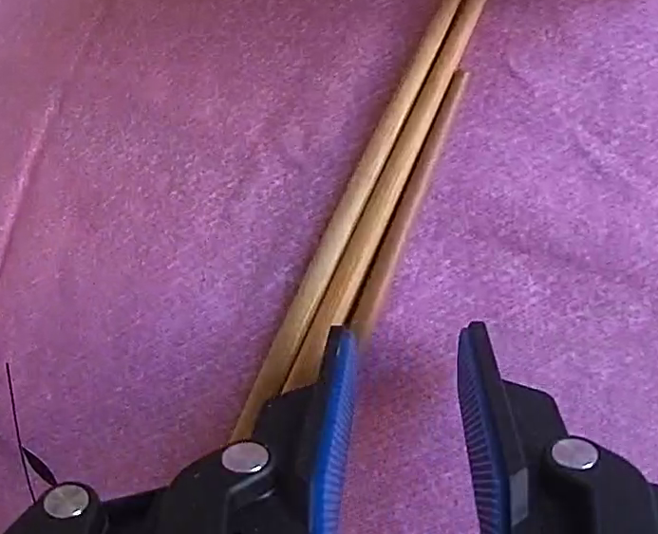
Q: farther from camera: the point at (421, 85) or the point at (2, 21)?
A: the point at (2, 21)
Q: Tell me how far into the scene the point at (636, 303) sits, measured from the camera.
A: around 12.1 cm
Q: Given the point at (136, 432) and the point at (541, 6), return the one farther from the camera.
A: the point at (136, 432)
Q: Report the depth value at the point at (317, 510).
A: around 7.7 cm
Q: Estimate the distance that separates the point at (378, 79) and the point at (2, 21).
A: around 19.8 cm
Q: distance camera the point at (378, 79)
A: around 15.3 cm
